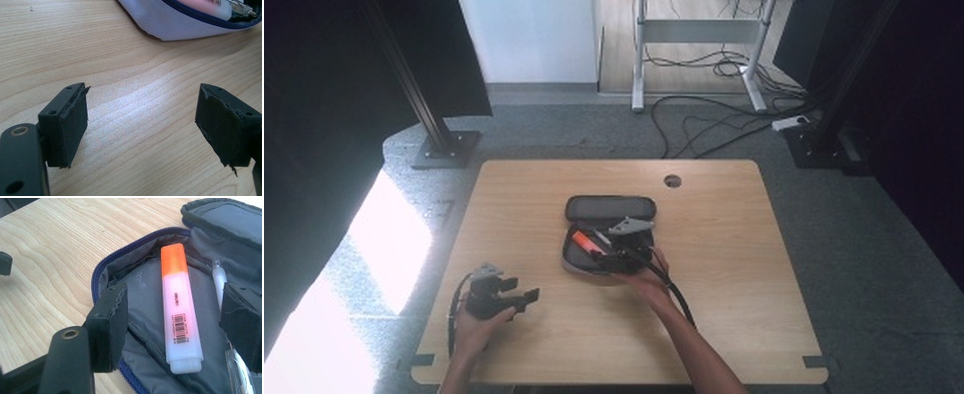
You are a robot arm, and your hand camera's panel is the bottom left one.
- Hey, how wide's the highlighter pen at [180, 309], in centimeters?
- To fit around the highlighter pen at [180, 309], the fingers should spread 2.3 centimetres.
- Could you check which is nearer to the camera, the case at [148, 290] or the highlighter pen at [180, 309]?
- Of the highlighter pen at [180, 309] and the case at [148, 290], the one nearer the lens is the highlighter pen.
